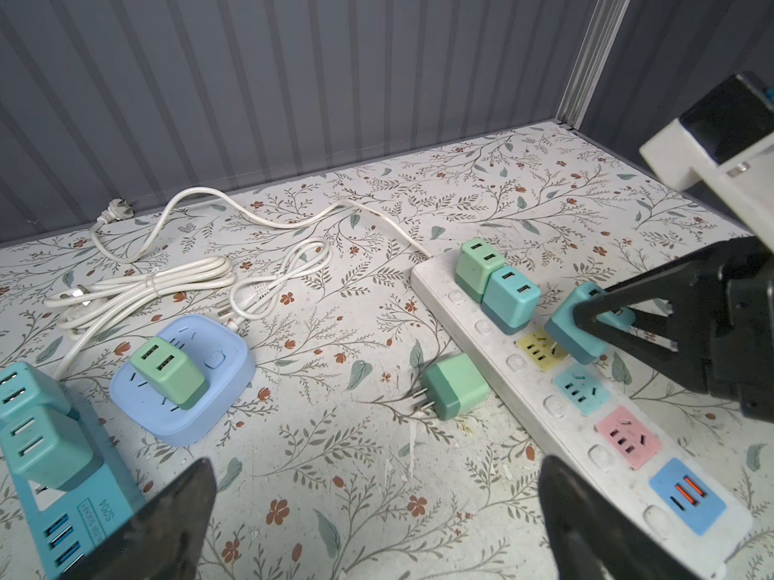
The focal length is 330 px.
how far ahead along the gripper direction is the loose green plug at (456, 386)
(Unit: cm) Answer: 15.2cm
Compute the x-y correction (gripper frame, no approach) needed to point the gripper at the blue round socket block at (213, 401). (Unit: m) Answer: left 0.134m, down 0.113m
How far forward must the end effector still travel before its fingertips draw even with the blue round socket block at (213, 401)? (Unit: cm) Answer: 14.5cm
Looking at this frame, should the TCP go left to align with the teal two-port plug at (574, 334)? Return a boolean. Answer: false
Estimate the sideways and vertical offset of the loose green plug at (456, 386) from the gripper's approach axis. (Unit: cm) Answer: right 7.1cm, down 10.6cm
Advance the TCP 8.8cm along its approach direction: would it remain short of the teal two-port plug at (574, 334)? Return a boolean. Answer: true
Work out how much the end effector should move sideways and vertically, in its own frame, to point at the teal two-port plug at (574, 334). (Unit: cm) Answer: right 15.4cm, down 5.2cm
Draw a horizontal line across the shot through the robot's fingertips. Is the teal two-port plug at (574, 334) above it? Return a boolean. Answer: true
